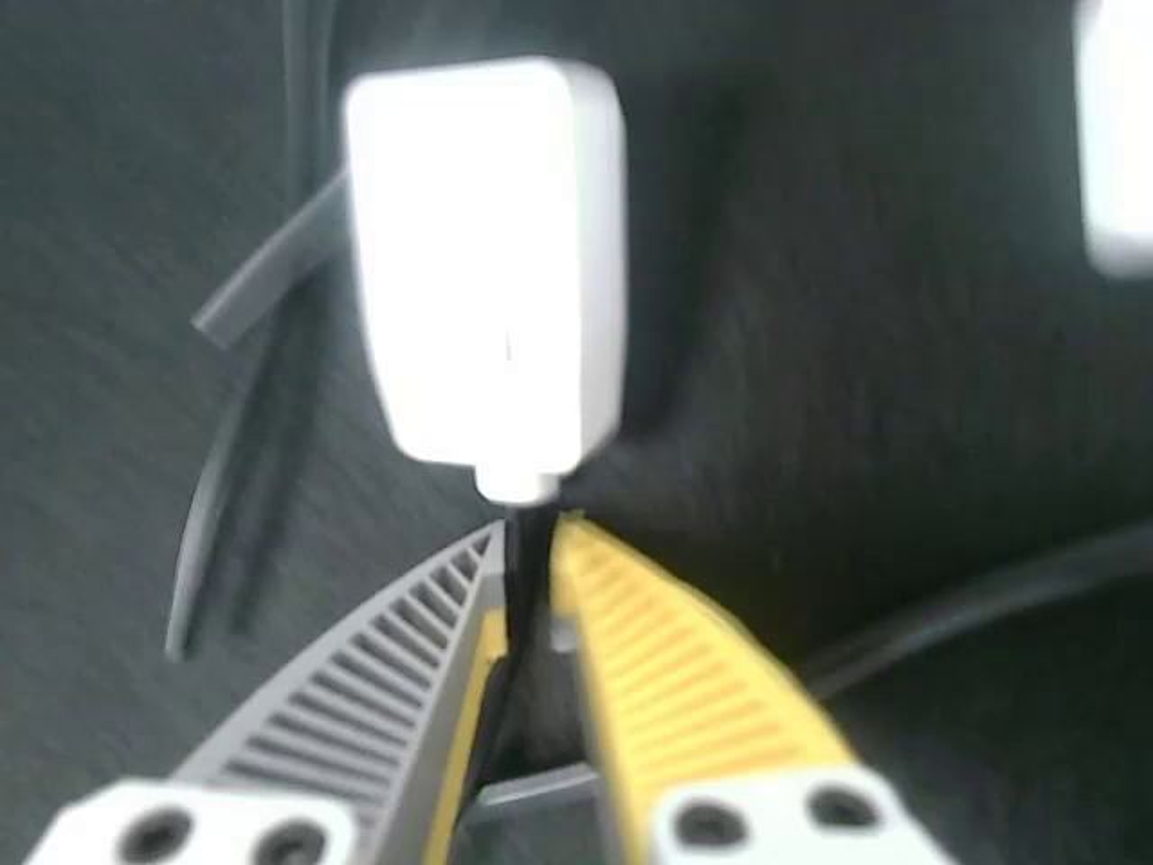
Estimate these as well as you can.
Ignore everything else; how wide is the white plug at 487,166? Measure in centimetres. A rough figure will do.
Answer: I'd put it at 3 cm.
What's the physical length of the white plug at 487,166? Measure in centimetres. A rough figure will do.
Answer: It's 5 cm long.
